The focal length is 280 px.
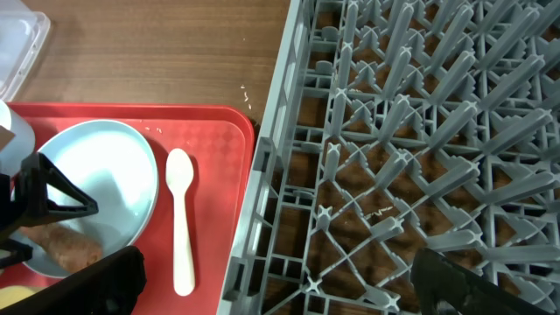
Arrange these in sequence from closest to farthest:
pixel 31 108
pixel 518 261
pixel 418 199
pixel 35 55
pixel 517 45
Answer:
1. pixel 518 261
2. pixel 418 199
3. pixel 517 45
4. pixel 31 108
5. pixel 35 55

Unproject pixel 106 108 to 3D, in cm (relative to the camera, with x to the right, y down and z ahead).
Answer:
(-22.7, -6.5, 37.3)

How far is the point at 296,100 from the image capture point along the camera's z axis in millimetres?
322

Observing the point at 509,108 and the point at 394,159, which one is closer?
the point at 394,159

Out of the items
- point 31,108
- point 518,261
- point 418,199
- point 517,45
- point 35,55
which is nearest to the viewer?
point 518,261

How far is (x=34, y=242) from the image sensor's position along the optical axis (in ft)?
1.03

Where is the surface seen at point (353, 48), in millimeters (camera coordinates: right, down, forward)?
(97, -138, 361)

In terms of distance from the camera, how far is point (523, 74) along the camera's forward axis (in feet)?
0.83

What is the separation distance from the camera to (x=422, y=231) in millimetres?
273

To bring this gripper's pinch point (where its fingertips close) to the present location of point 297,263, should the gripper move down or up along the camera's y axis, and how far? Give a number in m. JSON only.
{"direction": "down", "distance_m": 0.071}

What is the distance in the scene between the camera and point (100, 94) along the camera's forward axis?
1.315 ft

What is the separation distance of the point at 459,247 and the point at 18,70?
61.9cm

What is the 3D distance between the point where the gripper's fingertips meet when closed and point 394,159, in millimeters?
169

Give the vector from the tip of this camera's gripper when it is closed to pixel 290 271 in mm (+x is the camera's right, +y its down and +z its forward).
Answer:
(14, 79, 185)

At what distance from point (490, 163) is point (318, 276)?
0.672ft

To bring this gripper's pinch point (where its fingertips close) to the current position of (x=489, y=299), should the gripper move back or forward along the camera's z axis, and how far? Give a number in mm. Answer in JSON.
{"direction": "back", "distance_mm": 33}

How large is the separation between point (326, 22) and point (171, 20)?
0.782 ft

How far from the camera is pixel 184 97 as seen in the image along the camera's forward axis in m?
0.38

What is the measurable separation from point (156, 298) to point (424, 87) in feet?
1.26

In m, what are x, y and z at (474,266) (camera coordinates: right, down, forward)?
(0.181, 0.101, 0.258)

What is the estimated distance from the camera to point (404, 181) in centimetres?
30.0

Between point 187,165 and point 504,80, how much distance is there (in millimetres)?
342

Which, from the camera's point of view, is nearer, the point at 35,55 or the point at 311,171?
the point at 311,171

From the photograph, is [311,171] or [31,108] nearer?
[311,171]

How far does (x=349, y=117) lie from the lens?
0.33 m

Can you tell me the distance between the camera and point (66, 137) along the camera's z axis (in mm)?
357

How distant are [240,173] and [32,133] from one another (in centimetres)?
29.5
